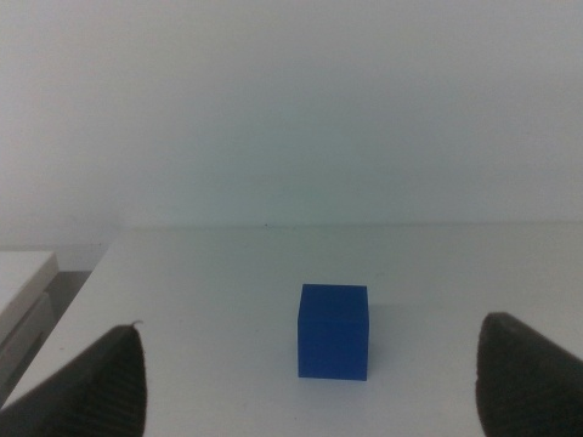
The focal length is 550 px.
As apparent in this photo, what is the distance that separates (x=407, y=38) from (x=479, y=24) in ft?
0.23

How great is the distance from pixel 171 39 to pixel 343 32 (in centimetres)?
17.5

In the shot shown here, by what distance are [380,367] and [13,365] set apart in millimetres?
330

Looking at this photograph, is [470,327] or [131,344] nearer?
[131,344]

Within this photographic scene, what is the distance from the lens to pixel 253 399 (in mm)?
389

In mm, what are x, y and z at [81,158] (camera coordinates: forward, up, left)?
(618, 67, 234)

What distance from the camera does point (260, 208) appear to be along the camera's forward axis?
0.64m

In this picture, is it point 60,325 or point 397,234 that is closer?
point 60,325

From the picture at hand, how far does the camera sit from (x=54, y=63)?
576mm

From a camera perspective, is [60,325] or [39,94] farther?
[39,94]

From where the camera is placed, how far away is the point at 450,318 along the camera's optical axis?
18.63 inches

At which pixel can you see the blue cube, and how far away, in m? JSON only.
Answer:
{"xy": [335, 330], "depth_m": 0.384}

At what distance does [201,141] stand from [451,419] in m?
0.39

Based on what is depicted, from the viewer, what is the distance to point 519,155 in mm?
611

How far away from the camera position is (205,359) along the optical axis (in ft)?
1.41

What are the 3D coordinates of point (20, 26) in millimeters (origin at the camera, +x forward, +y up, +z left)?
(561, 195, 275)

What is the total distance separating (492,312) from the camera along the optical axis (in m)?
0.48

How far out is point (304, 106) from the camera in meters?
0.59
